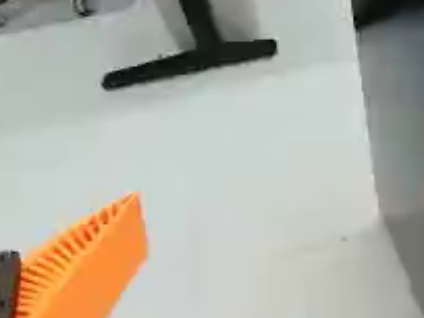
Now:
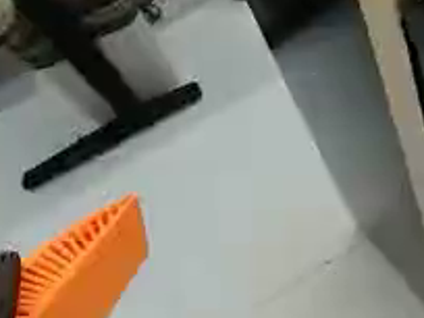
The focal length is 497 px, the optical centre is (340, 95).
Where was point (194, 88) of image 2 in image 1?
[272, 44]
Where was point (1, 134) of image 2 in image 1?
[97, 33]
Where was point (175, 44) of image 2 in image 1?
[267, 0]
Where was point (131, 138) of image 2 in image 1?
[205, 72]
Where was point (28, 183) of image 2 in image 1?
[107, 84]
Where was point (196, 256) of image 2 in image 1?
[228, 194]
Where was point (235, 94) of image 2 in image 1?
[307, 62]
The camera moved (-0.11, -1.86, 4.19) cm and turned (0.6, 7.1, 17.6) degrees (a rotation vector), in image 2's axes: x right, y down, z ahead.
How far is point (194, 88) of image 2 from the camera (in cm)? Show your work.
In image 1: (272, 44)
Lens distortion: small
Without the rotation = (272, 44) rotated by (-0.6, -7.1, -17.6) degrees = (197, 81)
Shift in y = 81 - 88 = -7 px, too small to triangulate
Estimated depth ≈ 152.0 cm
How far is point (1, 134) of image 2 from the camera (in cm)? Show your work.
In image 1: (97, 33)
Lens distortion: small
Without the rotation = (97, 33) rotated by (-0.6, -7.1, -17.6) degrees = (9, 126)
Shift in x = 9 - 1 = 8 px, too small to triangulate
Estimated depth ≈ 168.6 cm
